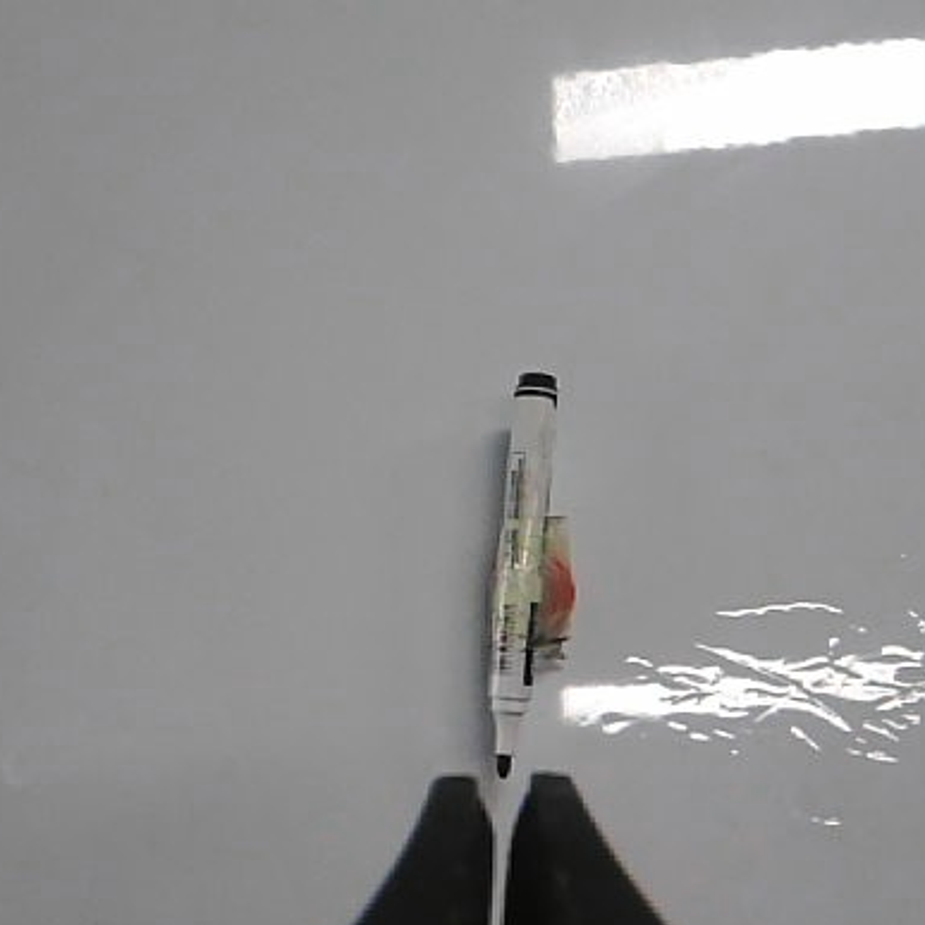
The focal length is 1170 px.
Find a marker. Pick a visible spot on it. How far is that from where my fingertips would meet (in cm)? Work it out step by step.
Where the fingertips would meet: pixel (496, 860), depth ≈ 11.6 cm
Marker: pixel (529, 464), depth ≈ 41.0 cm
Forward = object depth - fingertip depth = 41.0 - 11.6 = 29.4 cm
Right of the fingertips ≈ 1.0 cm
Down from the fingertips ≈ -5.4 cm
Distance = √(forward² + right² + down²) = √(29.4² + 1.0² + (-5.4)²) = 29.9 cm
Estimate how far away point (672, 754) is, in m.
0.407
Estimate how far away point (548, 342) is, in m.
0.434
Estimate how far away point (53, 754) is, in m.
0.402
